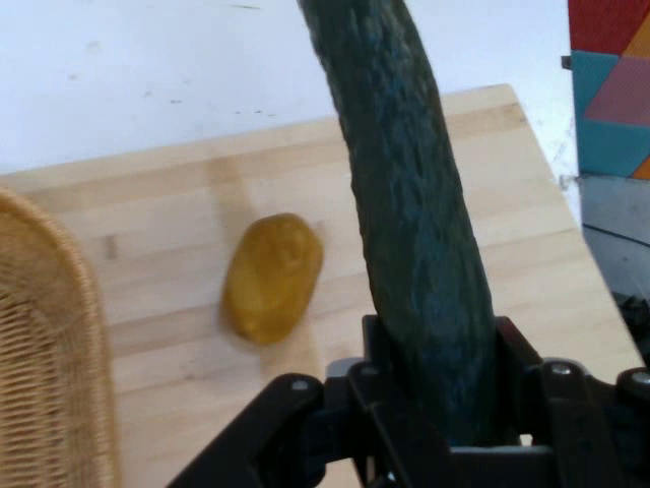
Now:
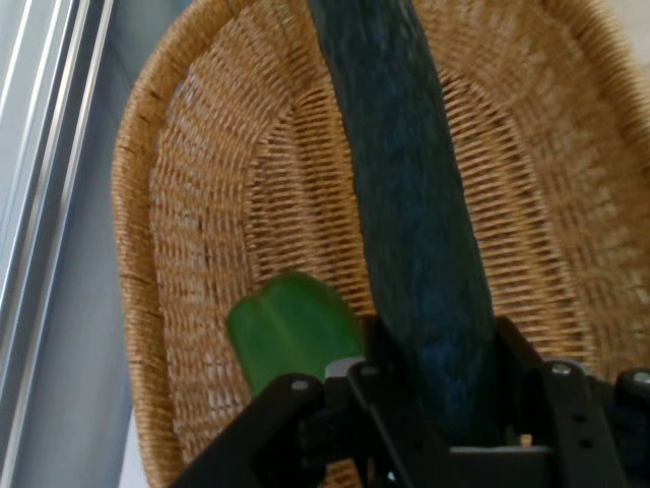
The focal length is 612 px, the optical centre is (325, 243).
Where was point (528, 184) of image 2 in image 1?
[52, 409]
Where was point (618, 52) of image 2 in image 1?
[87, 321]
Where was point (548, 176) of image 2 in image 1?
[68, 404]
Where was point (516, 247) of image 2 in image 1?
[25, 468]
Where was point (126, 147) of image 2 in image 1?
out of view
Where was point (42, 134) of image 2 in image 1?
out of view
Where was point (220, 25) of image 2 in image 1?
out of view
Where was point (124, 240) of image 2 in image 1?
out of view
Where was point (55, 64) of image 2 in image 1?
out of view
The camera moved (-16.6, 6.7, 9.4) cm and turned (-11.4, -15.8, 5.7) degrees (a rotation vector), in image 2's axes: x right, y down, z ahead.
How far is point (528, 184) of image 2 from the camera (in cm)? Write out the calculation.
Match in image 1: (52, 409)
Lens distortion: small
Corrected for the turn = (52, 409) rotated by (11.4, 15.8, -5.7) degrees = (252, 291)
Shift in x = 252 - 528 = -276 px
Pixels from centre = 252 - 325 = -73 px
Depth = (focal length · move right - pixels from centre · move ahead) / shift = (612 · (-16.6) - (-73) · 9.4) / (-276) = (-10159.2 - (-686.2)) / (-276) = -9473 / (-276) = 34.3 cm
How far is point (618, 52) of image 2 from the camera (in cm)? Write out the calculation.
Match in image 1: (87, 321)
Lens distortion: small
Corrected for the turn = (87, 321) rotated by (11.4, 15.8, -5.7) degrees = (270, 211)
Shift in x = 270 - 618 = -348 px
Pixels from centre = 270 - 325 = -55 px
Depth = (focal length · move right - pixels from centre · move ahead) / shift = (612 · (-16.6) - (-55) · 9.4) / (-348) = (-10159.2 - (-517)) / (-348) = -9642.2 / (-348) = 27.7 cm
